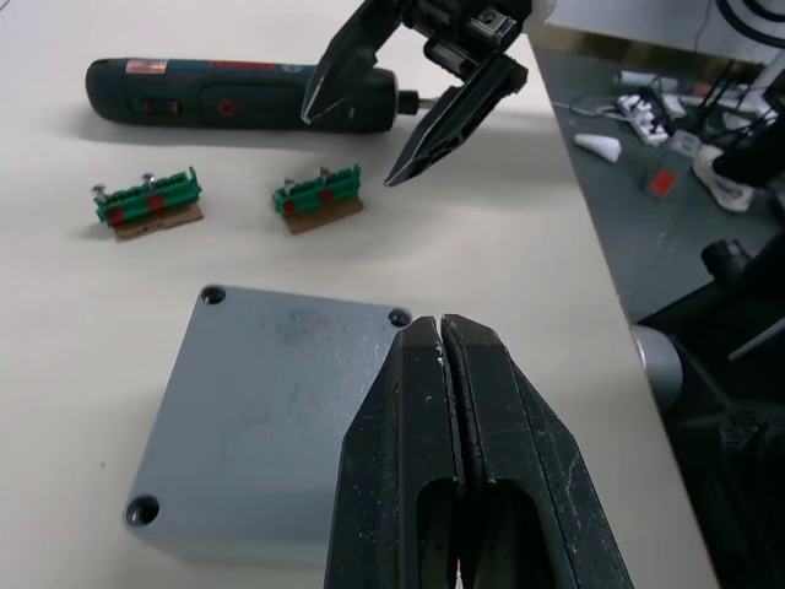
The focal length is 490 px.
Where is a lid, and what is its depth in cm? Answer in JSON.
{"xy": [264, 419], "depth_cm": 13.3}
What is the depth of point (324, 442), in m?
0.132
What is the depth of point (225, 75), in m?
0.261
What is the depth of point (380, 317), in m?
0.159
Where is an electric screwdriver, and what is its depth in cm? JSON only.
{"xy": [234, 97], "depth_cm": 26.4}
